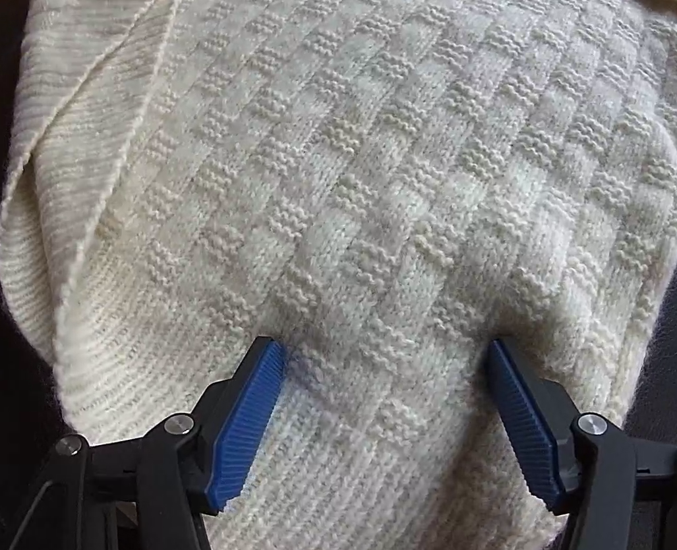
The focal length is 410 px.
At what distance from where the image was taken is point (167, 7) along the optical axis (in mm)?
161

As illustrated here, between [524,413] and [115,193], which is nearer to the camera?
[524,413]

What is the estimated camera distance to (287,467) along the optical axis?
0.111 metres

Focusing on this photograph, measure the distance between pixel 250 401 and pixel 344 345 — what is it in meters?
0.035

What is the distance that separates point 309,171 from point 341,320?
0.051 meters

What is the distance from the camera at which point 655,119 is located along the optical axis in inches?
4.67

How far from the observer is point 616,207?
114mm

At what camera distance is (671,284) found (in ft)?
0.380

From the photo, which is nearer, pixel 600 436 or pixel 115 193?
pixel 600 436

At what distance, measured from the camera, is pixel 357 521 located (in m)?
0.105

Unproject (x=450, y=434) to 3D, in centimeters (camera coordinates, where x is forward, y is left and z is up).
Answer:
(10.7, -3.1, -4.6)

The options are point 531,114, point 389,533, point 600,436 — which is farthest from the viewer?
point 531,114

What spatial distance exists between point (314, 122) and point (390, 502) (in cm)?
12.9

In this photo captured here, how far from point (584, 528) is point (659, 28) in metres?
0.219

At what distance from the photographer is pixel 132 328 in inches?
5.14

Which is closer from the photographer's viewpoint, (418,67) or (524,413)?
(524,413)

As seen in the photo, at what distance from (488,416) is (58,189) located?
0.589 ft

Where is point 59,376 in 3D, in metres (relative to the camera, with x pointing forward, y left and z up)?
(0.120, 0.103, -0.039)

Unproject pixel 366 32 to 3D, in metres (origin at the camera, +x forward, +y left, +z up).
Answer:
(0.147, -0.010, 0.100)

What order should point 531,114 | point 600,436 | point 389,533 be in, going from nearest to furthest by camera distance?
point 600,436 < point 389,533 < point 531,114

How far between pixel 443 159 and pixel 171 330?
4.26 inches

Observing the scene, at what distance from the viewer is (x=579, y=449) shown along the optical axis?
68 mm

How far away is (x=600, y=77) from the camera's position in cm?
12.7
